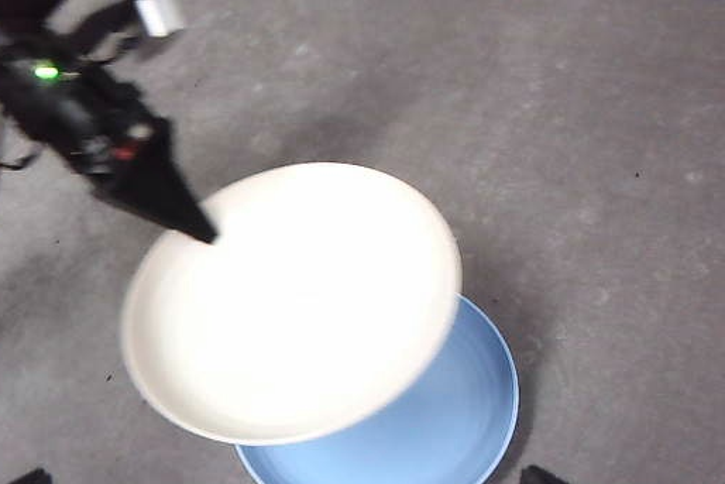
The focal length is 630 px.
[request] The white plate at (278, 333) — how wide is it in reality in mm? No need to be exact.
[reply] 201 millimetres
